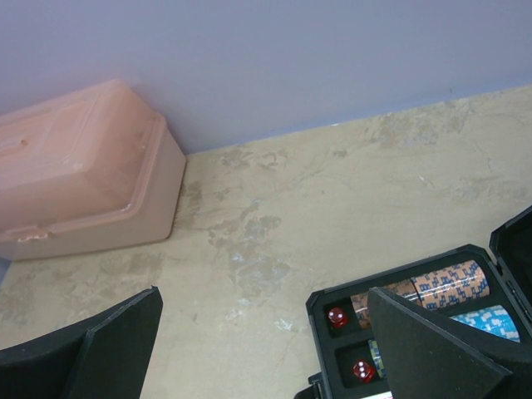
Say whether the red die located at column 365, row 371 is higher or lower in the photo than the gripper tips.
Lower.

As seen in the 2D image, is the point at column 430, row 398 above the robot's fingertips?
No.

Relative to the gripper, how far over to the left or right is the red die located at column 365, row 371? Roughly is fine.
10 cm to the right.

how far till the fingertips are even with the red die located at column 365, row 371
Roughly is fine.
Approximately 7 cm.

